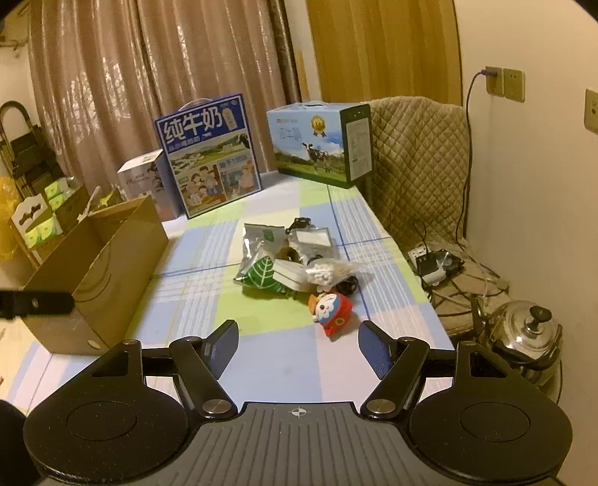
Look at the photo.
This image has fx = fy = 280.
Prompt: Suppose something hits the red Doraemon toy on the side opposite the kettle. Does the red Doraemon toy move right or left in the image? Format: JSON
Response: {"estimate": "right"}

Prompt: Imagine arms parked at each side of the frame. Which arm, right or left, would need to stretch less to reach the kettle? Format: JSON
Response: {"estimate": "right"}

